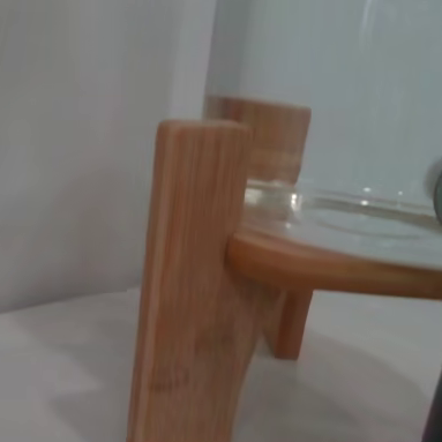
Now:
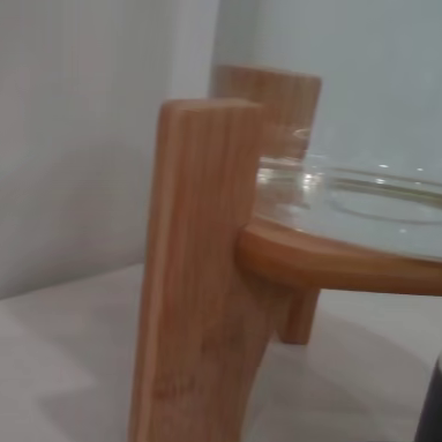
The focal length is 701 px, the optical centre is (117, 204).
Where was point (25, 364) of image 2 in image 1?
[32, 370]
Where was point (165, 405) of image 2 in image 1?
[161, 398]
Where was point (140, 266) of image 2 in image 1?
[137, 283]
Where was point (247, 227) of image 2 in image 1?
[236, 234]
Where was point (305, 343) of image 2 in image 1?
[295, 358]
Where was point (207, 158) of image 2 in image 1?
[201, 171]
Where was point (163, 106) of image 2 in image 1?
[160, 125]
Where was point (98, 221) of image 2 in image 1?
[101, 242]
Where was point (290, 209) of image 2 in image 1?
[276, 222]
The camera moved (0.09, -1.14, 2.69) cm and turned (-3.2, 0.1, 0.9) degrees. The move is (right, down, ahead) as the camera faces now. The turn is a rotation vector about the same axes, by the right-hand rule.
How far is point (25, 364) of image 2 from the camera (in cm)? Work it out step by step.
Same point in image 1: (32, 370)
Lens distortion: small
With the camera's turn undone = (32, 370) rotated by (3.2, -0.1, -0.9) degrees = (34, 330)
Disparity in y = 330 - 364 = -34 px
Pixels from centre = 330 - 204 = 126 px
Depth = (focal length · move down - pixels from centre · move ahead) / disparity = (701 · (-1.14) - 126 · 2.69) / (-34) = (-799.14 - 338.94) / (-34) = -1138.08 / (-34) = 33.5 cm
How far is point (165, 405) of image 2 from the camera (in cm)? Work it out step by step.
Same point in image 1: (161, 398)
Lens distortion: small
With the camera's turn undone = (161, 398) rotated by (3.2, -0.1, -0.9) degrees = (162, 356)
Disparity in y = 356 - 405 = -49 px
Pixels from centre = 356 - 204 = 152 px
Depth = (focal length · move down - pixels from centre · move ahead) / disparity = (701 · (-1.14) - 152 · 2.69) / (-49) = (-799.14 - 408.88) / (-49) = -1208.02 / (-49) = 24.7 cm
